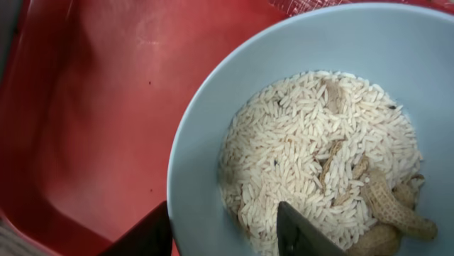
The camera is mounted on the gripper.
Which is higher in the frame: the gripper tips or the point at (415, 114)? The point at (415, 114)
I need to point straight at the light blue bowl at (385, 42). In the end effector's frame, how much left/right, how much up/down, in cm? Right 5.5 centimetres, then up 6.5 centimetres
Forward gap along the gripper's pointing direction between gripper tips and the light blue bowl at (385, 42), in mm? 12 millimetres
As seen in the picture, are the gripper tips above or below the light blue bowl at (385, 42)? Below
